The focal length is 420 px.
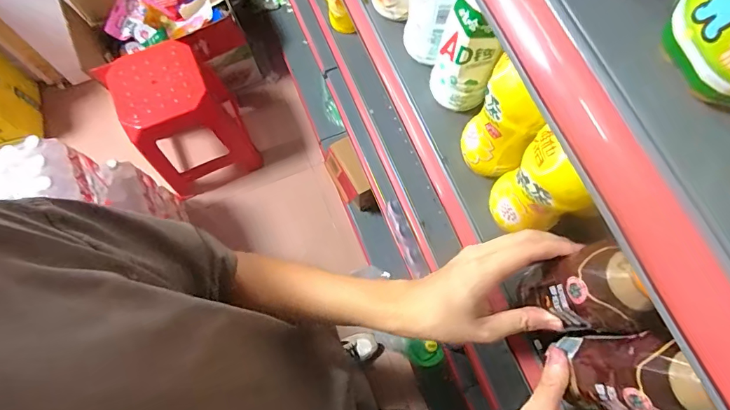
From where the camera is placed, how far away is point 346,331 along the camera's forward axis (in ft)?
4.800

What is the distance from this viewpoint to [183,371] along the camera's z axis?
0.259m

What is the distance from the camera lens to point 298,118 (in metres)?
1.780

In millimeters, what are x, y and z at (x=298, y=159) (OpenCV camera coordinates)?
(-278, -188, 1728)

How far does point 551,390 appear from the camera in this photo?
13.60 inches

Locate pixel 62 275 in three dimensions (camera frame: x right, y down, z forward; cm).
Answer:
(-18.1, 4.2, 25.0)

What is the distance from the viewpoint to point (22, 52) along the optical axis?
65.60 inches

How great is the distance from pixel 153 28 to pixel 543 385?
6.049 ft

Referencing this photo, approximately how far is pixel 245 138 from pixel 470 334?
4.951 feet

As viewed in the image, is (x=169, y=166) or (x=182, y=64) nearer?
(x=182, y=64)

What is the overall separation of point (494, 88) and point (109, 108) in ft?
6.538

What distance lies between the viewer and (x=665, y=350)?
268 mm

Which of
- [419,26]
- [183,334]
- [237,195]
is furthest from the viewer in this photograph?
[237,195]

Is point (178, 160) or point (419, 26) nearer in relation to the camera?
point (419, 26)

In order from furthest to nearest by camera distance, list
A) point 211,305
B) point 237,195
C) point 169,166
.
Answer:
point 237,195
point 169,166
point 211,305

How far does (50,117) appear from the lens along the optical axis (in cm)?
192.5

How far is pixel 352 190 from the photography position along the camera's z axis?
135.5 cm

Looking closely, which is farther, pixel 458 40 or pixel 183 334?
pixel 458 40

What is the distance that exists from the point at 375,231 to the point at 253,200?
563 mm

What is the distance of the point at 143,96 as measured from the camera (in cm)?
132.0

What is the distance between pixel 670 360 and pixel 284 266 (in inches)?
13.46

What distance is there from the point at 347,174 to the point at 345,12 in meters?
0.639

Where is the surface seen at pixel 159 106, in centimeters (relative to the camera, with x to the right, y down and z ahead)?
(-65.2, -31.2, 132.0)
